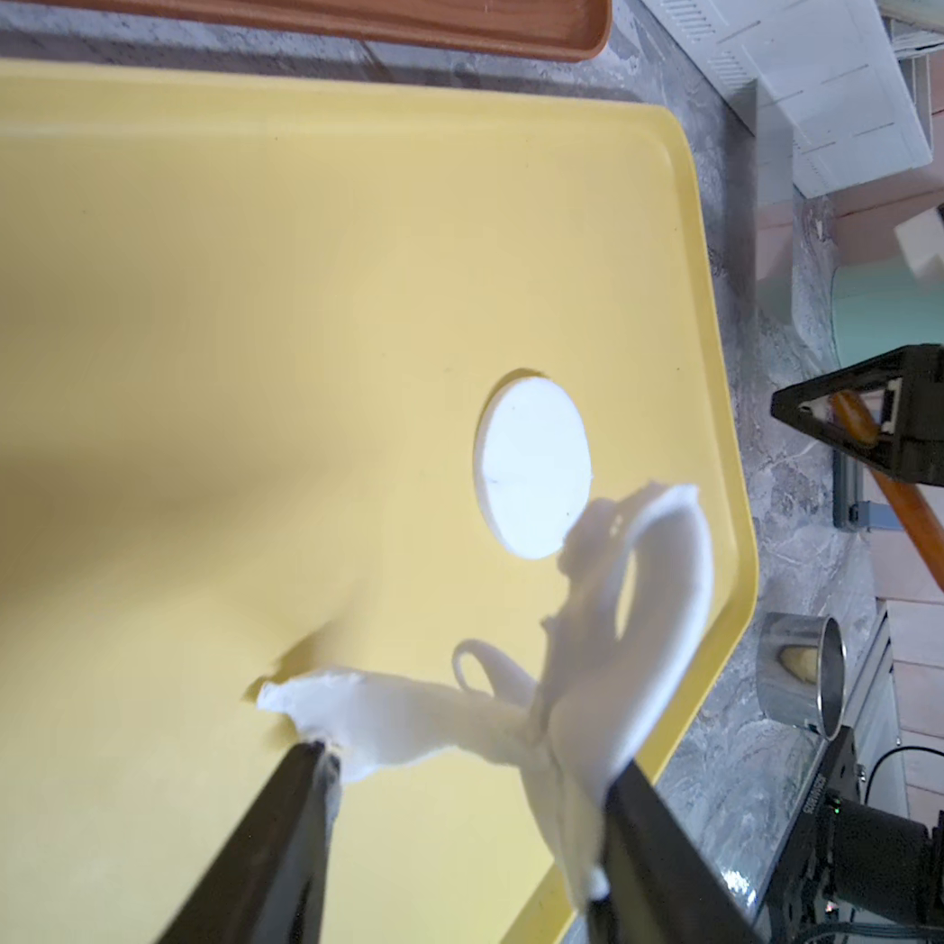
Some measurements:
Operator: Which side of the fingers is the scraper at (918, 524) on, and how far over (millimetres)? Use a full sentence.
Robot: Centering the tool tip on the scraper at (918, 524) calls for a sideways translation of 235 millimetres to the right.
Operator: Robot self-check: advance 78 millimetres in gripper direction; still short of the scraper at (918, 524)? Return a boolean.
Robot: True
